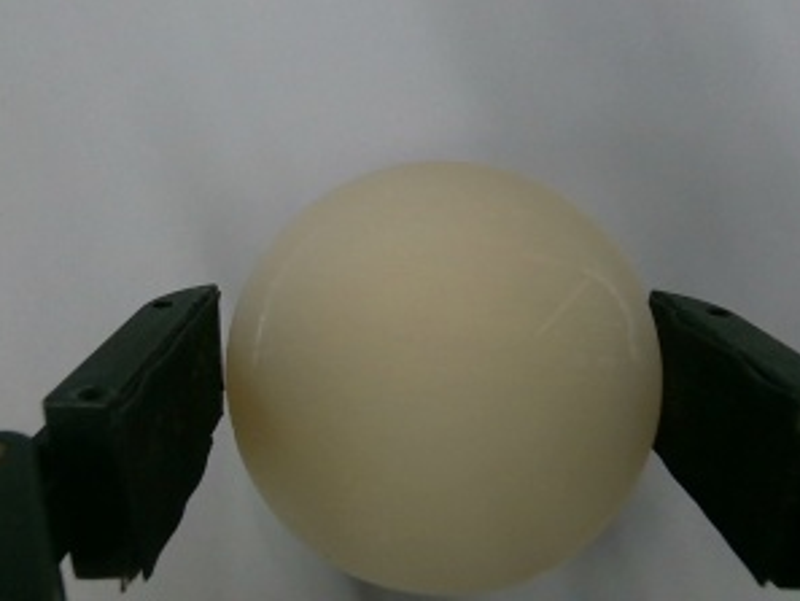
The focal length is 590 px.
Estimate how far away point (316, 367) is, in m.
0.077
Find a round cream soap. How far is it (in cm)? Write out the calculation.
Pixel: (445, 362)
Edges: (227, 378), (658, 378)
Span in the image = 658 - 227 = 431 px
Actual span ≈ 6.0 cm
Distance = focal length * actual span / span in the image = 590 * 6.0 / 431 = 8.2 cm
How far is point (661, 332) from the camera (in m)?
0.087
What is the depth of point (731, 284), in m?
0.115
